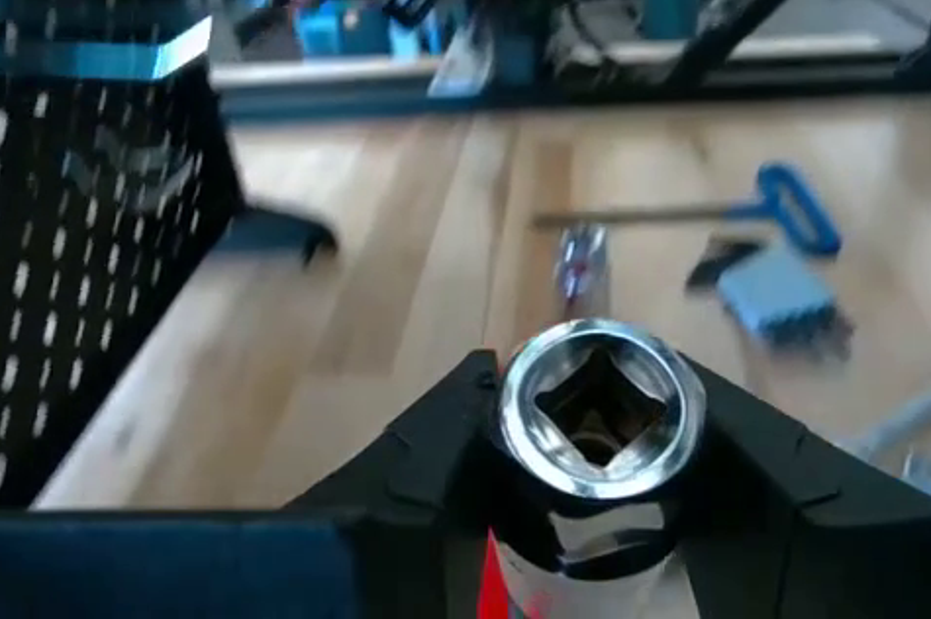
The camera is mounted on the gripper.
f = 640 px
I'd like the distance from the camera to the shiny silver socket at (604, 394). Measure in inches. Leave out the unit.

3.6

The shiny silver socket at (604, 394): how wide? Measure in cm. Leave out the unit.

2.6

